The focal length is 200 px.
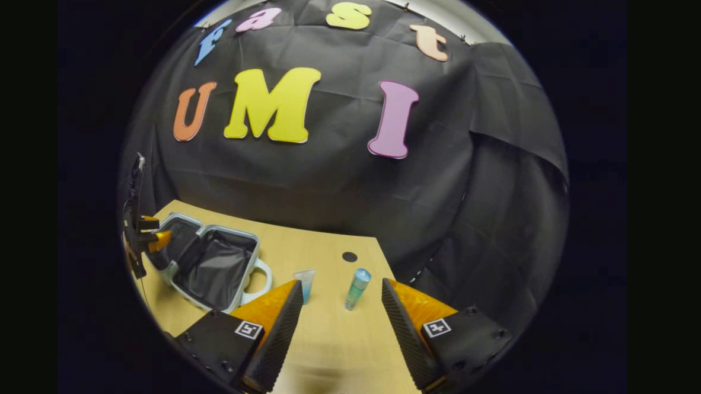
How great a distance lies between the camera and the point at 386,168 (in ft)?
2.465

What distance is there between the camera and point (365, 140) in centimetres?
69.0

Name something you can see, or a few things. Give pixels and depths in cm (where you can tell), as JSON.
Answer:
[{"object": "tube", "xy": [305, 284]}, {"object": "blue-green bottle", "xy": [357, 288], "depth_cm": 38.1}, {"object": "table", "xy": [330, 349], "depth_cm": 29.3}]

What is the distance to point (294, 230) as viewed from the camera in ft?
2.528

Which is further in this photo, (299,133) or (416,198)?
(416,198)

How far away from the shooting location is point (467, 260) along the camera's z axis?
0.789m

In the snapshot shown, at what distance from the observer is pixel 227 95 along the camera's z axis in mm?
567

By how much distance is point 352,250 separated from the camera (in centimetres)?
71.9

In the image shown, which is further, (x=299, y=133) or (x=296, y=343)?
(x=299, y=133)

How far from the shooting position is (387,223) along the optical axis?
2.783 ft

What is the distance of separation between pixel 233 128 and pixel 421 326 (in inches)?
32.45

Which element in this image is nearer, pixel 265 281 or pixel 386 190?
pixel 265 281

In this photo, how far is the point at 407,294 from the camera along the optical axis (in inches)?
4.39

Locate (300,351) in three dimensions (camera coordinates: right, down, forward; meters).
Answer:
(-0.100, 0.369, 0.273)

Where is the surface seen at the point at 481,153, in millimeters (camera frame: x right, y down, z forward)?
(638, -256, 767)

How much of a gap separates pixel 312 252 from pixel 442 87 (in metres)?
0.937

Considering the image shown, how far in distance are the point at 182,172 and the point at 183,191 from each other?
0.106 metres

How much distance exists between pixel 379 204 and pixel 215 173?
0.709 meters
